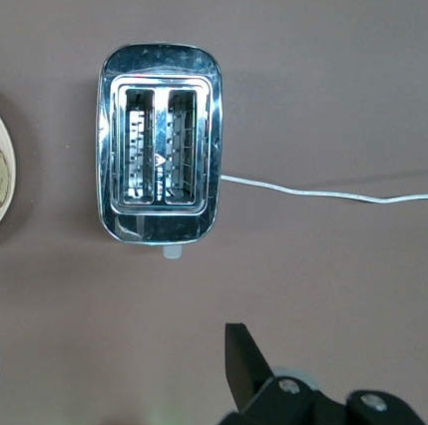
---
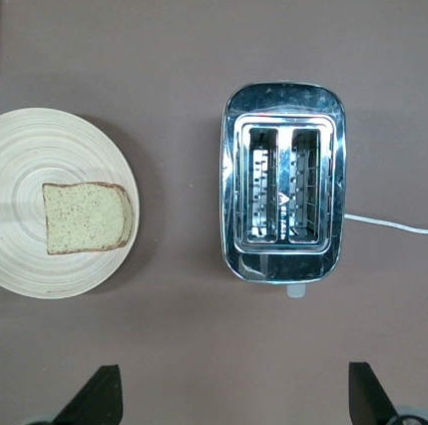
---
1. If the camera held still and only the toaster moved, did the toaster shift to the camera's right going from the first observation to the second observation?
Yes
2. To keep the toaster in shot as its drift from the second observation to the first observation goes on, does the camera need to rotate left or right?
Left
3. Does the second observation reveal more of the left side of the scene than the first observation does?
Yes
